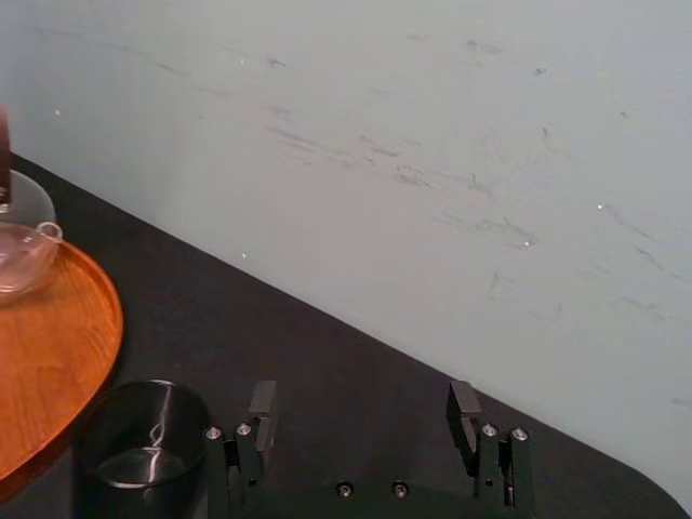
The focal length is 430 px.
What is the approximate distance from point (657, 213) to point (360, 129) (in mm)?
255

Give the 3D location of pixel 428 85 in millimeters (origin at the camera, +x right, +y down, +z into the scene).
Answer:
(68, -154, 362)

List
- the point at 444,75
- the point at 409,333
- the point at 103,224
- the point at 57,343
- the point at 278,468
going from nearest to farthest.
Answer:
the point at 278,468 → the point at 57,343 → the point at 444,75 → the point at 409,333 → the point at 103,224

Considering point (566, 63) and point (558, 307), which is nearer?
point (566, 63)

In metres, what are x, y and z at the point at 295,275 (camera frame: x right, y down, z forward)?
(-0.058, 0.010, 0.465)

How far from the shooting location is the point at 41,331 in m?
0.313

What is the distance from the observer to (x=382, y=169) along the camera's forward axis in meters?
0.397

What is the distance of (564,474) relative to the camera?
35.8 cm

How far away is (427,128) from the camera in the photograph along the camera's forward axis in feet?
1.223

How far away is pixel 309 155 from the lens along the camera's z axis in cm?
41.7

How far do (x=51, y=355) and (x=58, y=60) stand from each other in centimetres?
37.9

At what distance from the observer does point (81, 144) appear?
51.6 cm

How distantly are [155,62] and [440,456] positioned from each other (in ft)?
1.546

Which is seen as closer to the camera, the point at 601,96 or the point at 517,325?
the point at 601,96

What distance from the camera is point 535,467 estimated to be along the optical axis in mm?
353

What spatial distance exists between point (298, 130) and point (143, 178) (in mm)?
213

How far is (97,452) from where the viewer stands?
0.239 metres

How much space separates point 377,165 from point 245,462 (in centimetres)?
30.5

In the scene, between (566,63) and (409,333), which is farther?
(409,333)

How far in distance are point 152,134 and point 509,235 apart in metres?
0.393

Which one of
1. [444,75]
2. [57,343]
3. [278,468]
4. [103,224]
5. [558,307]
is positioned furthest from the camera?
[103,224]

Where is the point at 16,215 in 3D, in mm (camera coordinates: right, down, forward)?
(-241, -37, 306)

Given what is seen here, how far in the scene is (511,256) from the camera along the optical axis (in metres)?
0.381
